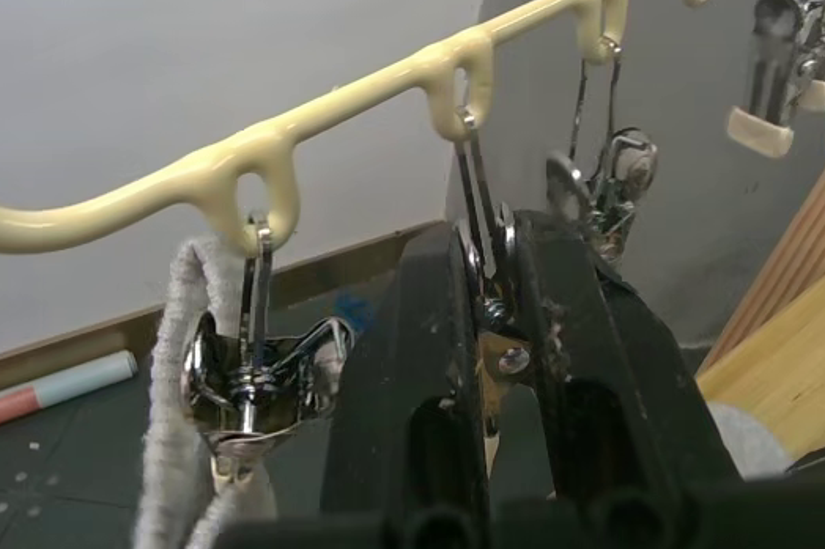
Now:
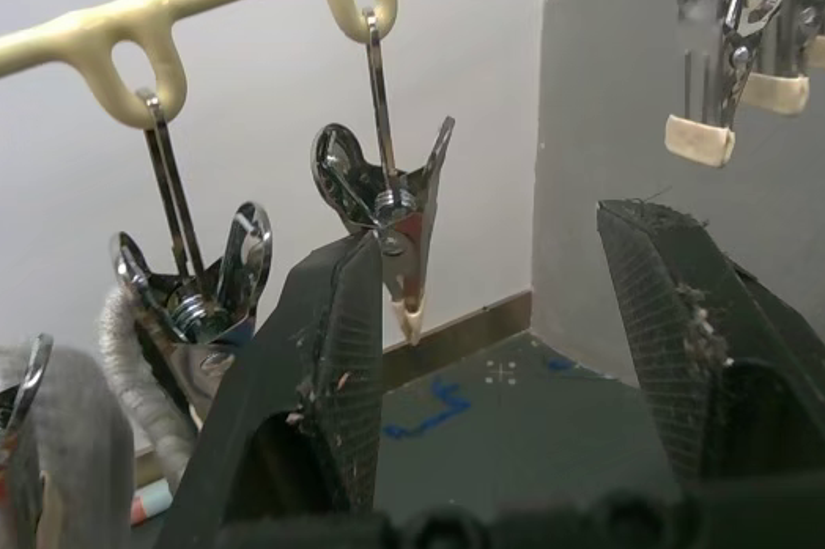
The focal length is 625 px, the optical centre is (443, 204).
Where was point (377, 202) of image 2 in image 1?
moved
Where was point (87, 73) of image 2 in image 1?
moved
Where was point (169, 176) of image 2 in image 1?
moved
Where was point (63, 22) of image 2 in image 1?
moved
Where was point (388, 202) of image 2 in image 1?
moved
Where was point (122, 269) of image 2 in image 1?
moved
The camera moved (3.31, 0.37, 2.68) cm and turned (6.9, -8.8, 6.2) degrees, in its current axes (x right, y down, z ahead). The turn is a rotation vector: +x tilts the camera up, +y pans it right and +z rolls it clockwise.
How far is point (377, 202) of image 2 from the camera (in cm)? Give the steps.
Match in image 1: it moved, so can't triangulate
Depth by eye ~ 11.8 cm
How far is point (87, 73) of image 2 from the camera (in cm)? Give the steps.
Match in image 1: it moved, so can't triangulate
Depth by eye ~ 9.6 cm
